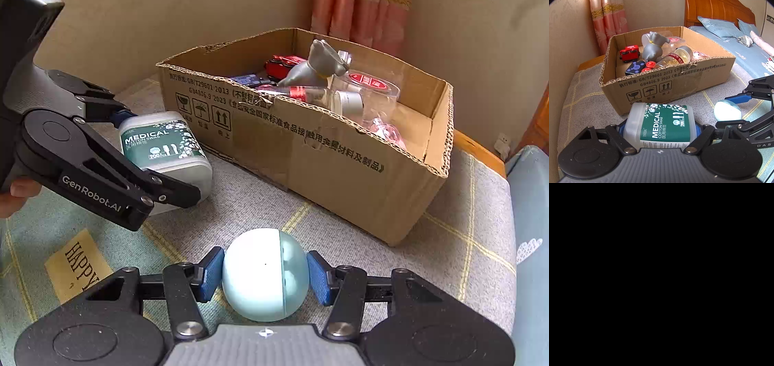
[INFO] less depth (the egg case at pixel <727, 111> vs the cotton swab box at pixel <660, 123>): the cotton swab box
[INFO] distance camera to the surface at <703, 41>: 0.251 m
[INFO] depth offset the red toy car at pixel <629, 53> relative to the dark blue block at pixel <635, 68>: 0.051 m
